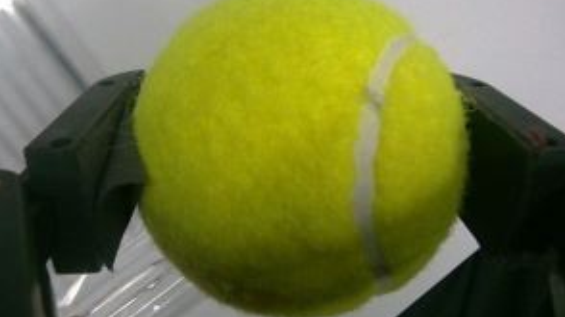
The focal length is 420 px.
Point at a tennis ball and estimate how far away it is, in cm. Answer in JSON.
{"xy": [300, 135], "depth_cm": 5.7}
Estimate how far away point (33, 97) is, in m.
0.203
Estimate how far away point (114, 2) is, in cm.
20.7
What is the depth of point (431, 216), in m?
0.064
